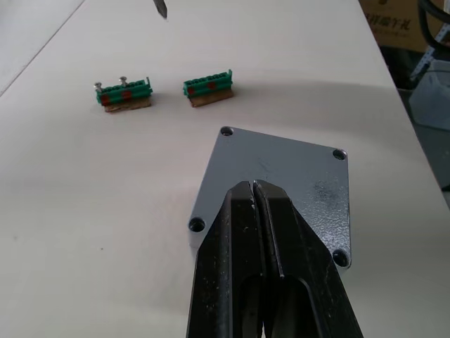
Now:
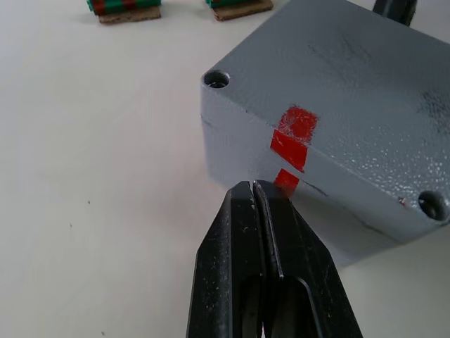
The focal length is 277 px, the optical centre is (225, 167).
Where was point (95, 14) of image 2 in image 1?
[102, 105]
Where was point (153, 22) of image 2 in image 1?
[146, 110]
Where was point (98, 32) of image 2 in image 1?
[104, 119]
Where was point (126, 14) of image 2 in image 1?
[125, 104]
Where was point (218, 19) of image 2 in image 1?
[193, 106]
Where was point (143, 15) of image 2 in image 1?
[137, 105]
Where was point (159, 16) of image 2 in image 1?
[150, 105]
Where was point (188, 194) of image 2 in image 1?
[171, 240]
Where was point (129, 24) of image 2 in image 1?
[127, 111]
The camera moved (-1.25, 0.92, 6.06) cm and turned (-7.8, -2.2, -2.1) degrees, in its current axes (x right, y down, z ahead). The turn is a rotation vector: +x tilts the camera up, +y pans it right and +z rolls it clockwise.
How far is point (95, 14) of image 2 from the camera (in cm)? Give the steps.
Same point in image 1: (102, 105)
Lens distortion: small
Without the rotation = (102, 105) rotated by (7.8, 2.2, 2.1) degrees = (113, 61)
Shift in y = 61 - 14 = 47 px
Pixels from centre = 61 - 167 = -106 px
Depth = (focal length * move down - pixels from centre * move ahead) / shift = (277 * 0.92 - (-106) * 6.06) / 47 = (254.84 - (-642.36)) / 47 = 897.2 / 47 = 19.1 cm
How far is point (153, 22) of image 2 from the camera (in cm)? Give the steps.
Same point in image 1: (146, 110)
Lens distortion: small
Without the rotation = (146, 110) rotated by (7.8, 2.2, 2.1) degrees = (157, 67)
Shift in y = 67 - 22 = 45 px
Pixels from centre = 67 - 167 = -100 px
Depth = (focal length * move down - pixels from centre * move ahead) / shift = (277 * 0.92 - (-100) * 6.06) / 45 = (254.84 - (-606)) / 45 = 860.84 / 45 = 19.1 cm
